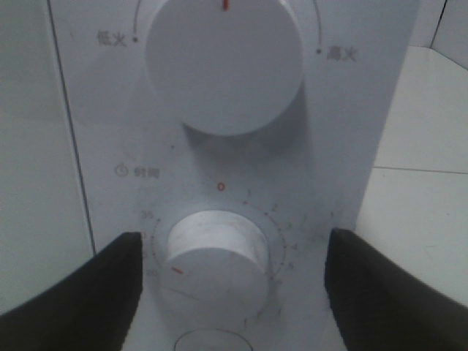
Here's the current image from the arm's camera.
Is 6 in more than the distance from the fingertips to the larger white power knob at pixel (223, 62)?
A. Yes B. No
A.
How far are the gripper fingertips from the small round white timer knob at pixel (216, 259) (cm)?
0.9 cm
